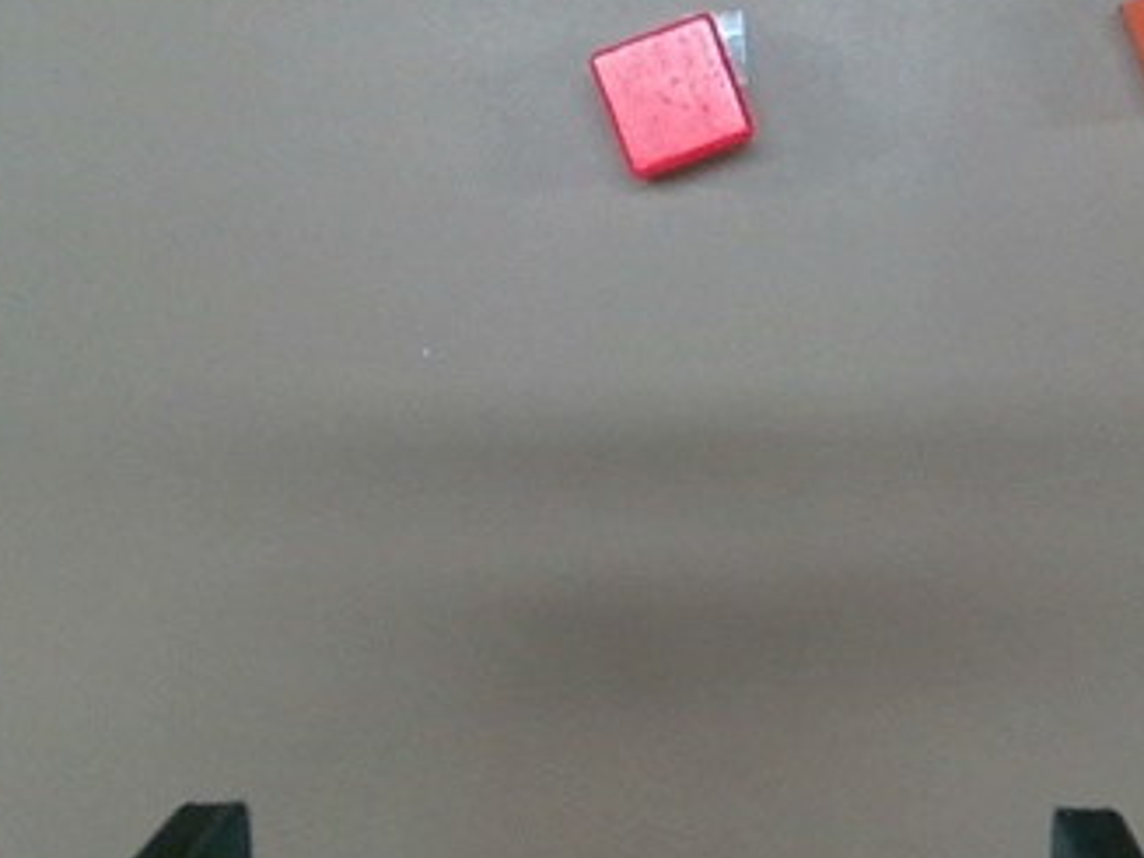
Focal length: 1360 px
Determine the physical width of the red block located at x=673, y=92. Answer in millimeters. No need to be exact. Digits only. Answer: 47
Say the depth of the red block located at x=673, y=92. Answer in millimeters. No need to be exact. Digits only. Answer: 509
